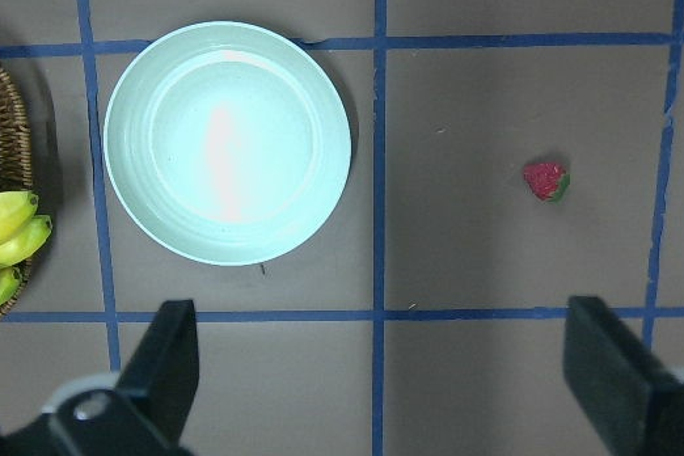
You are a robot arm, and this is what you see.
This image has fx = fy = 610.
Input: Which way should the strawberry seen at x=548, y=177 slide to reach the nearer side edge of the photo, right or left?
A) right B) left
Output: A)
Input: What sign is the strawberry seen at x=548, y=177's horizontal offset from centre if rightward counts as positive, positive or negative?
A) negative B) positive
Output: B)
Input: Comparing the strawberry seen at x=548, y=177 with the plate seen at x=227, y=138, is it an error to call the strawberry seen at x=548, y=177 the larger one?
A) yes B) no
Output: A)
